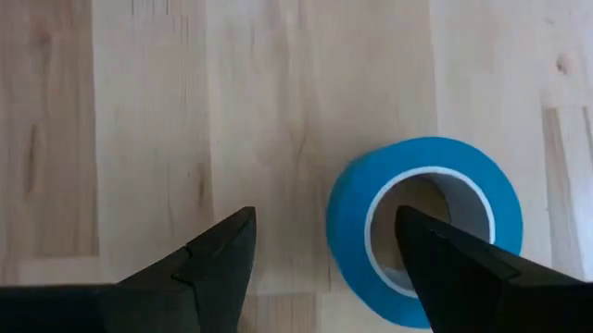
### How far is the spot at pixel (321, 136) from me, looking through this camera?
12 centimetres

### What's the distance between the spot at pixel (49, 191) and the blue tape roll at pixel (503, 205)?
16 centimetres

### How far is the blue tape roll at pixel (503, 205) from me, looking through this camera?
9 centimetres

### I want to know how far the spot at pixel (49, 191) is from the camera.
11 centimetres

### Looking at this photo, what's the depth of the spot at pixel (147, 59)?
12 centimetres

